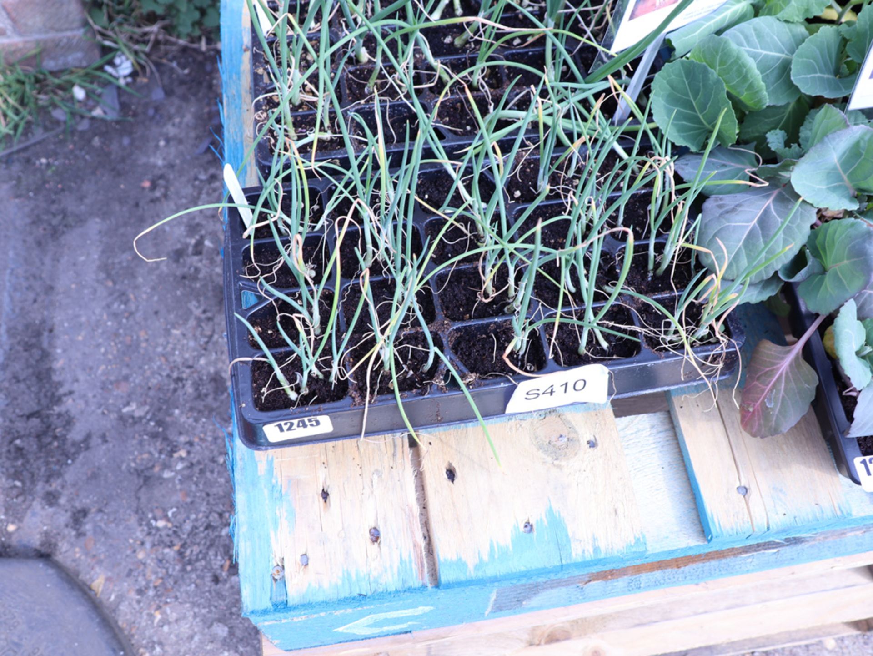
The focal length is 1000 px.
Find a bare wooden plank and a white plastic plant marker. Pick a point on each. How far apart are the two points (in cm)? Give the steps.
Bare wooden plank: pixel (529, 495), depth ≈ 57.9 cm
White plastic plant marker: pixel (561, 390), depth ≈ 56.1 cm
Gap in the image plane ≈ 6.5 cm
Depth gap = 57.9 - 56.1 = 1.8 cm
Straight-line distance = √(gap in the image plane² + depth gap²) = √(6.5² + 1.8²) = 6.7 cm
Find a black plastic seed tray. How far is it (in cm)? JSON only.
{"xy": [444, 332], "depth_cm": 56.8}
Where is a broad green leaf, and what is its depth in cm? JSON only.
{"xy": [753, 229], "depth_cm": 57.5}
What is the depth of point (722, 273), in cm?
55.9
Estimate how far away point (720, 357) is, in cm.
56.9
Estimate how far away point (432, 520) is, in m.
0.57
